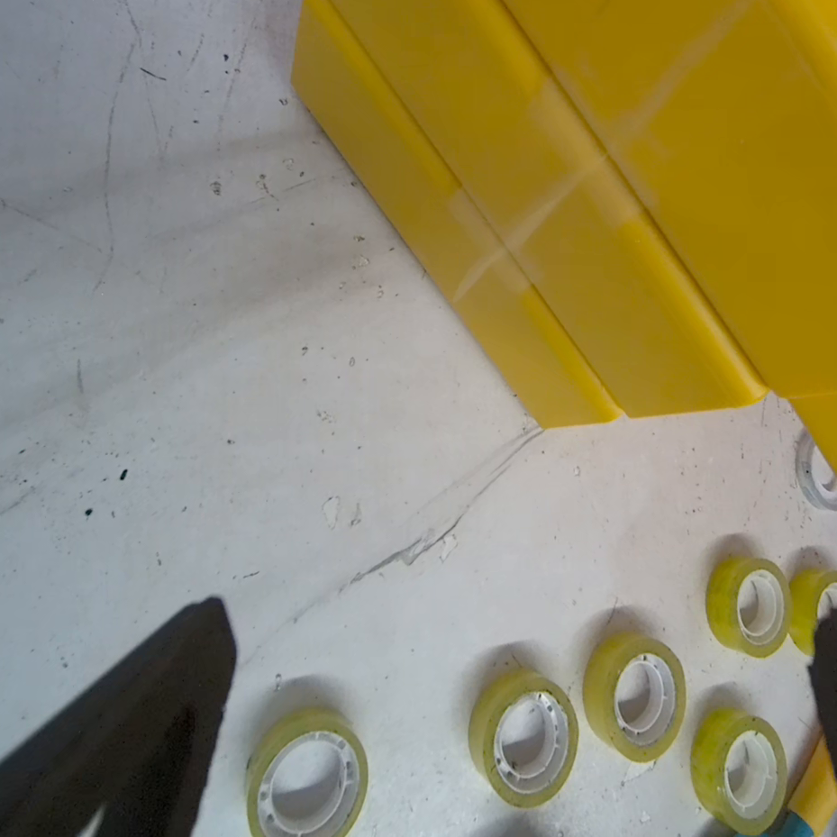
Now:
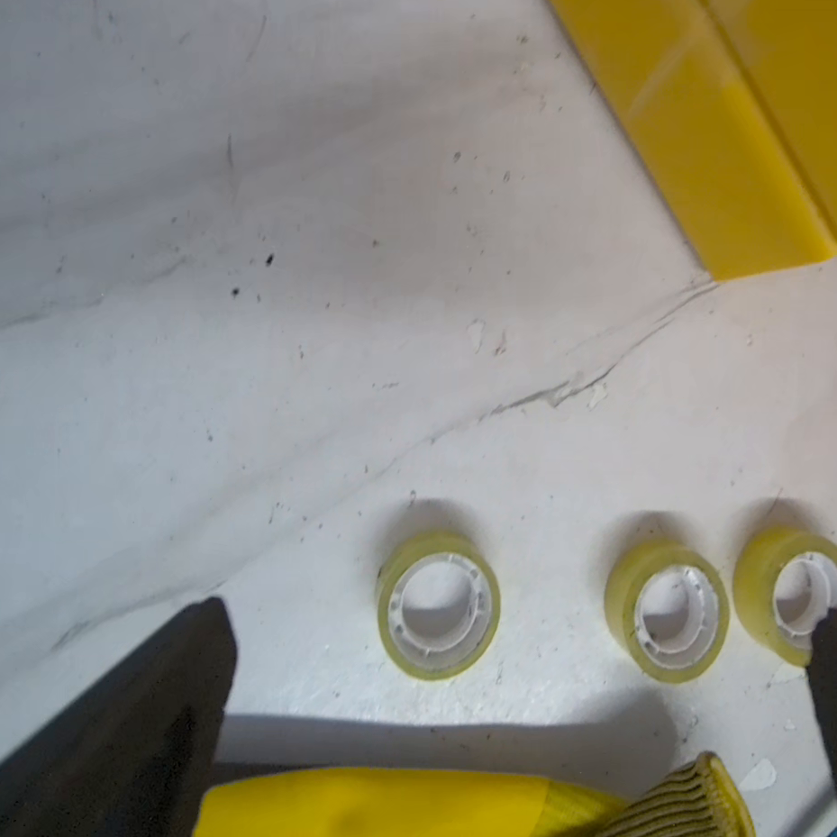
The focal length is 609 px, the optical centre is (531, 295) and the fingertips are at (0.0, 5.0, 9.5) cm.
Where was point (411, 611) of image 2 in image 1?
[282, 796]
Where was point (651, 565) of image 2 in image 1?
[506, 698]
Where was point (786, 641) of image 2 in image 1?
[630, 741]
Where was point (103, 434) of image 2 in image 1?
out of view
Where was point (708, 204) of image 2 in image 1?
[527, 368]
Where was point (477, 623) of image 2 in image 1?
[346, 793]
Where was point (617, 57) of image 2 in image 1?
[439, 253]
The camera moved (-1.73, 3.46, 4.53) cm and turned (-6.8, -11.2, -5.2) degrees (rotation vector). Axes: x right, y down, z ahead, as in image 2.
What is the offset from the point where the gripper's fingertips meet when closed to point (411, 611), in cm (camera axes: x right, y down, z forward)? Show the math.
Same point in image 1: (282, 796)
Lens distortion: small, but non-square pixels can throw off triangulation
Depth: about 22.1 cm
Right of the camera: about -4.3 cm
Down from the camera: about 10.7 cm
Offset = (right, down, depth) - fingertips = (-4.3, 10.7, 22.1) - (0.0, 5.0, 9.5) = (-4.3, 5.7, 12.6) cm
If I closed now, would that point be between the fingertips? no
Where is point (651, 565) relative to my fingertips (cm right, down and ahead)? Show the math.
Same point in image 1: (506, 698)
Lens distortion: small
Without the rotation = (506, 698) rotated by (6.8, 11.2, 5.2) degrees = (592, 605)
Shift in x = 592 - 651 = -59 px
Pixels from centre = 592 - 531 = 61 px
Depth = (focal length * move right - pixels from centre * move ahead) / shift = (609 * (-1.73) - 61 * 4.53) / (-59) = (-1053.57 - 276.33) / (-59) = -1329.9 / (-59) = 22.5 cm
Right of the camera: about 4.5 cm
Down from the camera: about 9.3 cm
Offset = (right, down, depth) - fingertips = (4.5, 9.3, 22.5) - (0.0, 5.0, 9.5) = (4.5, 4.3, 13.0) cm
If I closed now, would that point be between the fingertips? no
